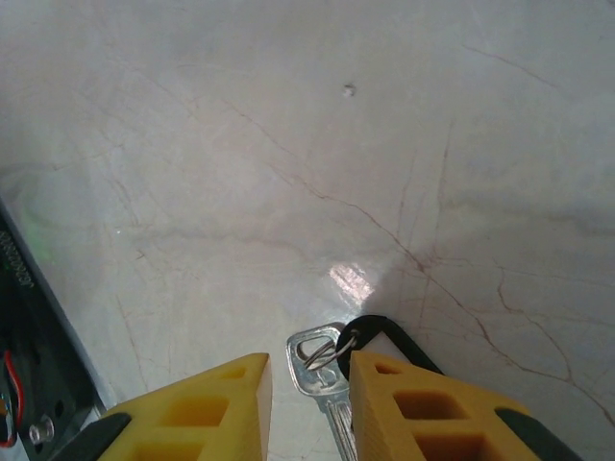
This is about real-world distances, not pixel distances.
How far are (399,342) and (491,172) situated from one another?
4.9cm

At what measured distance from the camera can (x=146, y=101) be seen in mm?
158

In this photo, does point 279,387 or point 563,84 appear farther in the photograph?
point 279,387

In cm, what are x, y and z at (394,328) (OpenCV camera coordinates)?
(2.5, 2.6, 10.3)

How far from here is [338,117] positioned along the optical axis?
0.112 metres

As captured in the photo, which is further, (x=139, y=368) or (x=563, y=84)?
(x=139, y=368)

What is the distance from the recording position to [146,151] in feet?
0.521

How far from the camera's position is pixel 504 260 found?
3.54 inches

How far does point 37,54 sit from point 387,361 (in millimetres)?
243

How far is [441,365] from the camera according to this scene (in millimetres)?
98

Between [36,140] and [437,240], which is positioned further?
[36,140]

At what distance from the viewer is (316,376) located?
4.64 inches

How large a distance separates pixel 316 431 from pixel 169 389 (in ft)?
0.211

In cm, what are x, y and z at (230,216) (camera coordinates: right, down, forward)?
(-2.6, -0.5, 13.5)

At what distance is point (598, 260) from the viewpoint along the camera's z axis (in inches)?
3.16

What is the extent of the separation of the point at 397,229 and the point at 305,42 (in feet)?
0.213

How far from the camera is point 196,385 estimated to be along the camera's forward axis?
7.4 cm
